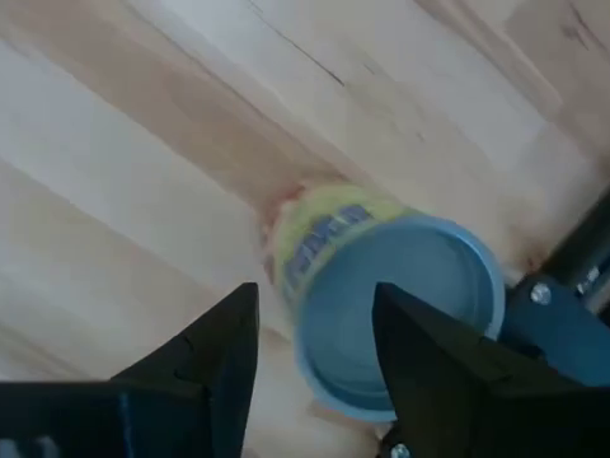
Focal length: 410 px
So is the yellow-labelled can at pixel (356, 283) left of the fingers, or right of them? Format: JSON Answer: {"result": "right"}
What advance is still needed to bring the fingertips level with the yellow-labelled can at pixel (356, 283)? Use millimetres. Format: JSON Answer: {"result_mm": 8}
